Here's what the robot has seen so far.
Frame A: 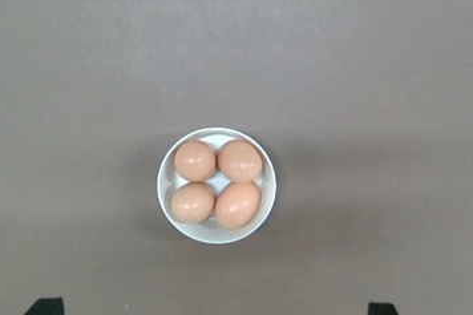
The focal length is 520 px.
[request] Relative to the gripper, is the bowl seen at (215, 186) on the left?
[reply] yes
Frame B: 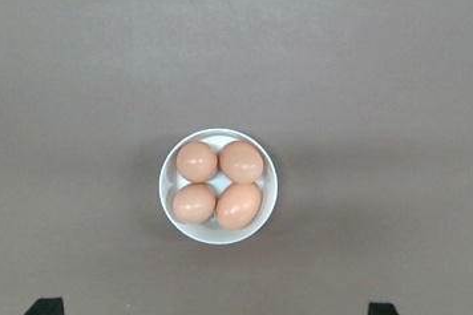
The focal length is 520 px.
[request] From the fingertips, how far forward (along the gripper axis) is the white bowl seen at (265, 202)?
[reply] 36.5cm
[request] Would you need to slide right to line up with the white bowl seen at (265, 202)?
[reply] yes
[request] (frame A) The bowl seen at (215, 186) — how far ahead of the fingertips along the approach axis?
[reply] 38.1cm
